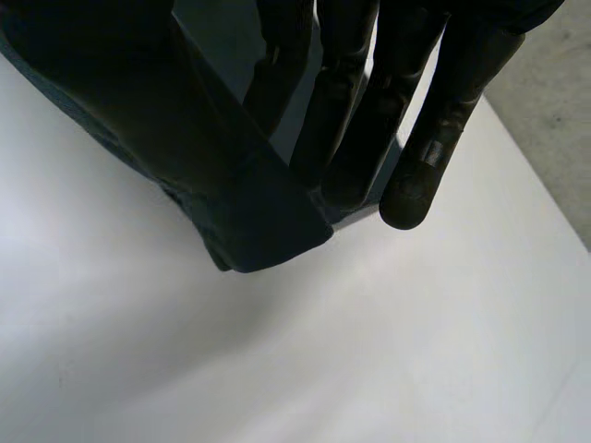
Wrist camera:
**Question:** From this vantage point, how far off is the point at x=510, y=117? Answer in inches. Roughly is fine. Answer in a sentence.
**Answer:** The estimated depth of the point at x=510, y=117 from the camera is 28 inches.

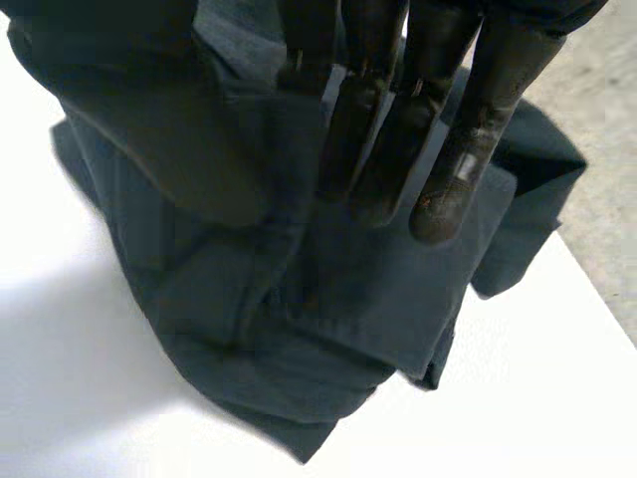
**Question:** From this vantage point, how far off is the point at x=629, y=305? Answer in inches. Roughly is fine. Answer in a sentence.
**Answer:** The estimated depth of the point at x=629, y=305 from the camera is 22 inches.

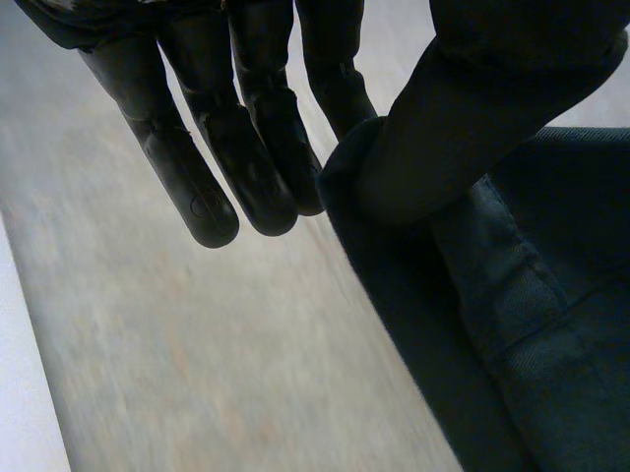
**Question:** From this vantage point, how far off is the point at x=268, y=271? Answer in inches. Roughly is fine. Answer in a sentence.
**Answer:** The estimated depth of the point at x=268, y=271 from the camera is 30 inches.

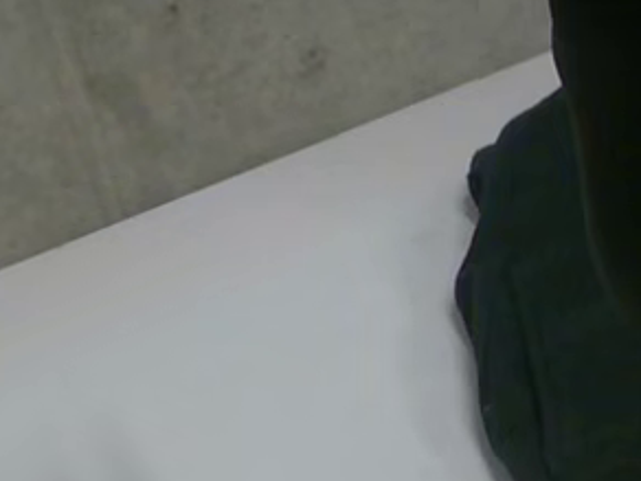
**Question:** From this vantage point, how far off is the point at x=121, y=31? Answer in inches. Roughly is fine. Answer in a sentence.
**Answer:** The estimated depth of the point at x=121, y=31 from the camera is 27 inches.

